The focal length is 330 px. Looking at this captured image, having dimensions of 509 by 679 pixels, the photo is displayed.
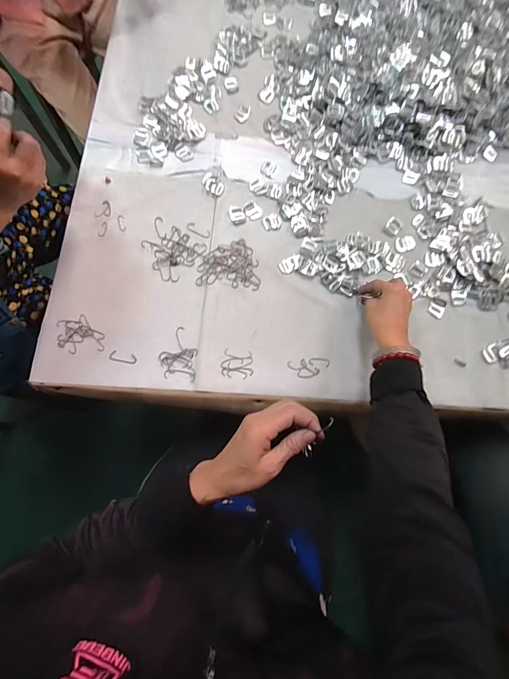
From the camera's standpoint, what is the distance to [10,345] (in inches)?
24.50

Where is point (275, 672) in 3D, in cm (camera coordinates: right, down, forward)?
(1.6, 25.6, 25.1)

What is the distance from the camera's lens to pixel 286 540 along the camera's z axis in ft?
1.54

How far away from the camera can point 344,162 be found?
0.62m

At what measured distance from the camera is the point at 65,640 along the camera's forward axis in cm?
19.6

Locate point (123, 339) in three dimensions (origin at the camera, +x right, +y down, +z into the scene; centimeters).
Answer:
(-21.2, 0.0, 52.5)

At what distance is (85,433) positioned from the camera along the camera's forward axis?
1312 millimetres

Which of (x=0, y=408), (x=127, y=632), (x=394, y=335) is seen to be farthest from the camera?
(x=0, y=408)

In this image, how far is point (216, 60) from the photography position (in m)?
0.69

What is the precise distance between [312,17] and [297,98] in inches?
9.96

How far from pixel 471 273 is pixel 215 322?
0.45 metres

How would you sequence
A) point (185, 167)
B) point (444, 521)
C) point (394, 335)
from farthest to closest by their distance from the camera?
point (185, 167) > point (394, 335) > point (444, 521)

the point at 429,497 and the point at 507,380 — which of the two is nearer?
the point at 429,497

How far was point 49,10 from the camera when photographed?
2.674 ft

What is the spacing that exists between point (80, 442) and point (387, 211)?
1.35 meters

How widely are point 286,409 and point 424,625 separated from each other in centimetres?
18.6

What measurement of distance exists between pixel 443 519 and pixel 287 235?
1.532 ft

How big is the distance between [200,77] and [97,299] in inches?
20.36

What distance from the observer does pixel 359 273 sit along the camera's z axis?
566 mm

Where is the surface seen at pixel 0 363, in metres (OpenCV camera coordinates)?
(-0.496, 0.047, 0.636)

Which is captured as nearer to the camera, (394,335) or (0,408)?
(394,335)

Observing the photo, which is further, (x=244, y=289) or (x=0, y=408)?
(x=0, y=408)

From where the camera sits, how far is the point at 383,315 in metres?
0.47
